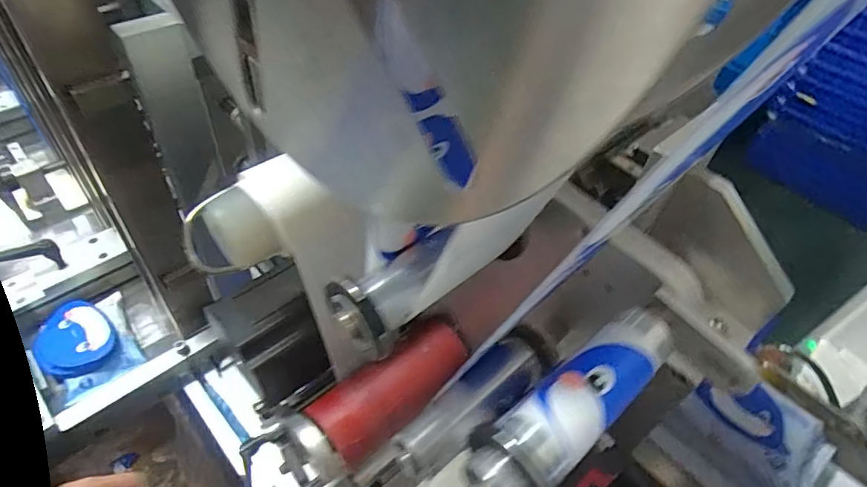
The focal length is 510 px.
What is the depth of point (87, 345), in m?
0.559
